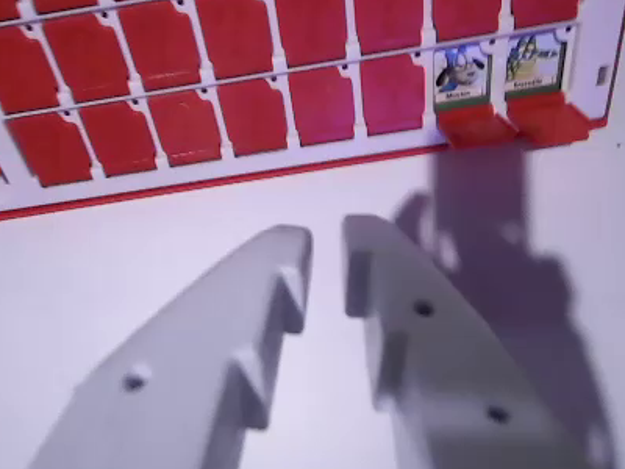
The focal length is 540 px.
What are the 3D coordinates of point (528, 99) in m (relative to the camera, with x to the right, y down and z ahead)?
(0.097, -0.061, 0.246)

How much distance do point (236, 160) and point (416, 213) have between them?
90mm

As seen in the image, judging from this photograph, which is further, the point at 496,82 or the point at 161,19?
the point at 496,82

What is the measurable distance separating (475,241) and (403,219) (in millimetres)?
34

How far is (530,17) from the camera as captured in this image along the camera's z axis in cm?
22.0

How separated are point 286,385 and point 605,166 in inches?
7.11

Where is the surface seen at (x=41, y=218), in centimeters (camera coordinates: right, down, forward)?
(-13.7, -0.8, 26.6)

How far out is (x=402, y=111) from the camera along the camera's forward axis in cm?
24.3

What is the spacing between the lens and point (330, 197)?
264mm

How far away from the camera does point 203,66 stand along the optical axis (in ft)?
0.720

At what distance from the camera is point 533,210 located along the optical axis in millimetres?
262

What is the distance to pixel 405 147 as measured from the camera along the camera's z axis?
0.836 feet

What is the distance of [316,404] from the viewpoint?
25.7 centimetres

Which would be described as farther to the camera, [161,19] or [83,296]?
[83,296]

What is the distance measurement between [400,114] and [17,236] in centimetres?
19.8

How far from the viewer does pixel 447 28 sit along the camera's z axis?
0.720 feet

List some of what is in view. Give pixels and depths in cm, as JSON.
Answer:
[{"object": "red-flapped game board", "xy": [247, 22], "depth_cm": 20.9}]
